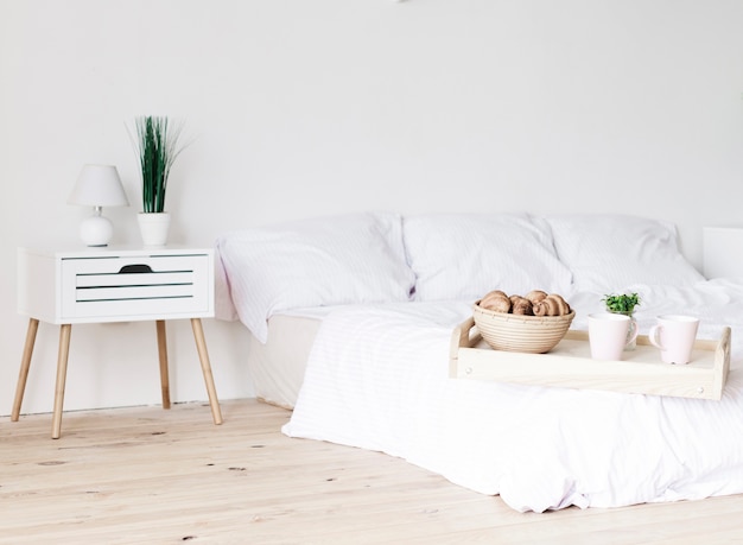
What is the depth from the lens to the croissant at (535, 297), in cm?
253.9
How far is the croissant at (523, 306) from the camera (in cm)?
251.0
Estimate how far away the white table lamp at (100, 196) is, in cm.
330.1
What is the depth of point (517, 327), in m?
2.463
